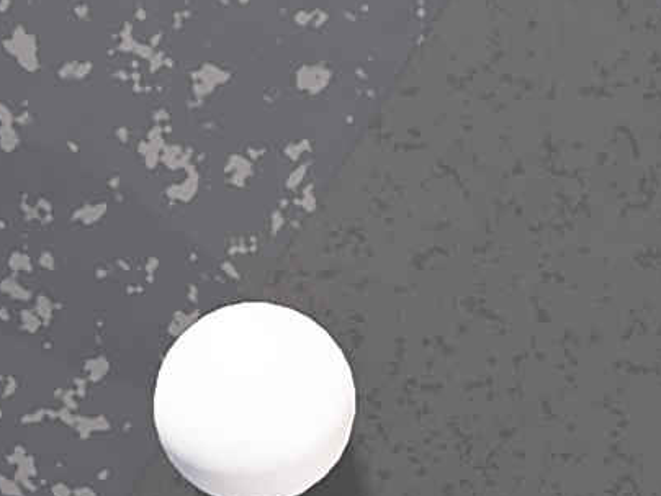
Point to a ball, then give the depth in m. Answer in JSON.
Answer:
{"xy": [254, 403], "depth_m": 0.164}

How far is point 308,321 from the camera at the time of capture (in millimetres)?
181

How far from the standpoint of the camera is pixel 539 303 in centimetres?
19.5

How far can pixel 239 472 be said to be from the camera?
0.548 feet

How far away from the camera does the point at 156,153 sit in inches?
7.87

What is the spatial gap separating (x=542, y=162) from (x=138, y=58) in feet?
0.29

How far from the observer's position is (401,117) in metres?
0.19

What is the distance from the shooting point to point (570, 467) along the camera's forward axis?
200mm

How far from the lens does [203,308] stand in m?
0.20

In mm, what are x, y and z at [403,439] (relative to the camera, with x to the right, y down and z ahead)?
(16, 43, 203)

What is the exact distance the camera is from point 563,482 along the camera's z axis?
0.20 metres

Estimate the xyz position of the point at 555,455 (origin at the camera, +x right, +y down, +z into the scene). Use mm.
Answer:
(49, 46, 200)
